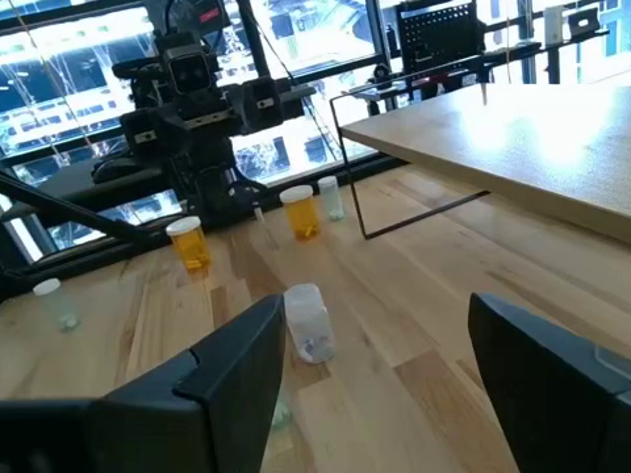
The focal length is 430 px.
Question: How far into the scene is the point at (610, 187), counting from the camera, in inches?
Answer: 7.3

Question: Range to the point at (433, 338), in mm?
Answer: 342

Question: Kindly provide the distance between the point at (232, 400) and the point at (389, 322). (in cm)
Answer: 32.1

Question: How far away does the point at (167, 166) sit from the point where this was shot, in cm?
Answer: 69.7

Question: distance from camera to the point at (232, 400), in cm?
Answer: 6.8

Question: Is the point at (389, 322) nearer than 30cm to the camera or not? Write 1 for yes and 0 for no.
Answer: 0

